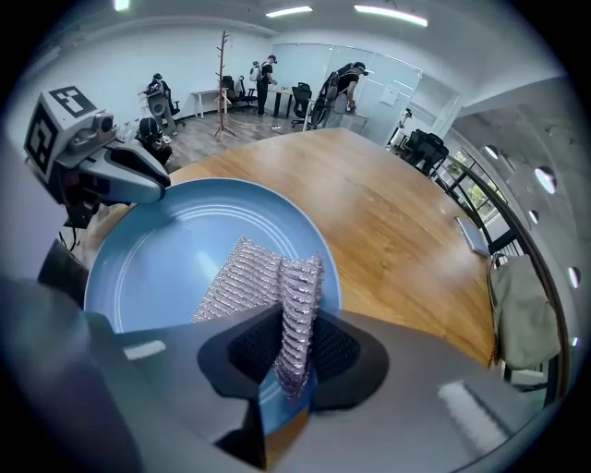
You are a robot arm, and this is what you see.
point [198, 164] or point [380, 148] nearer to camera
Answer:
point [198, 164]
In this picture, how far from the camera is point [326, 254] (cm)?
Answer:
12
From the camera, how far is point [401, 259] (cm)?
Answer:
18
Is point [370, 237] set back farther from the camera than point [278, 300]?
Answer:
Yes
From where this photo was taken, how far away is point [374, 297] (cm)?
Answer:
14
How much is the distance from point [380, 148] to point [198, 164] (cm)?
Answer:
73
